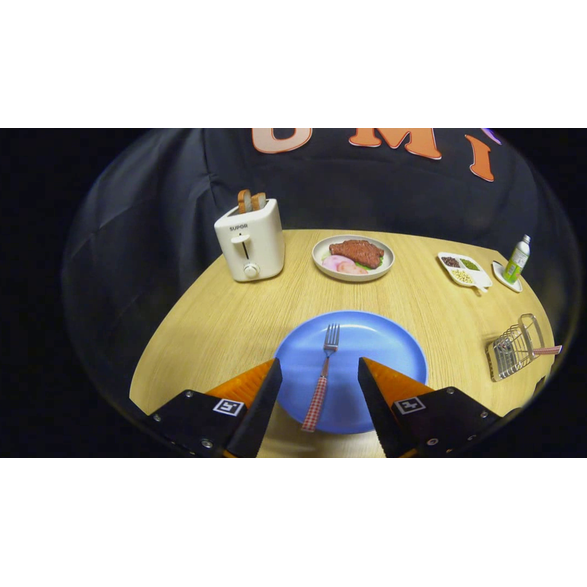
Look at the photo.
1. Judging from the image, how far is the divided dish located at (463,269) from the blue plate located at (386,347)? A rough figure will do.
roughly 344 mm
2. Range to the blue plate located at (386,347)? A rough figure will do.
roughly 218 mm
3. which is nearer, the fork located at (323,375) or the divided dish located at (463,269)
the fork
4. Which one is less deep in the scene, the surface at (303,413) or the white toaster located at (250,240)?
the surface at (303,413)
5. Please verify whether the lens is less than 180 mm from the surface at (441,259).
nope
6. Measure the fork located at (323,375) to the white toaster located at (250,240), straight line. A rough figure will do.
roughly 284 mm
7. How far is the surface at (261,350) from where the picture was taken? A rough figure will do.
roughly 259 mm
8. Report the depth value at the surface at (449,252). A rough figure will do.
roughly 384 mm
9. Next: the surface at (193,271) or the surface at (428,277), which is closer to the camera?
the surface at (428,277)
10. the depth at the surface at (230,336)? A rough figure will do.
roughly 286 mm
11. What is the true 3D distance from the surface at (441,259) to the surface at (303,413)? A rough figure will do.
roughly 490 mm
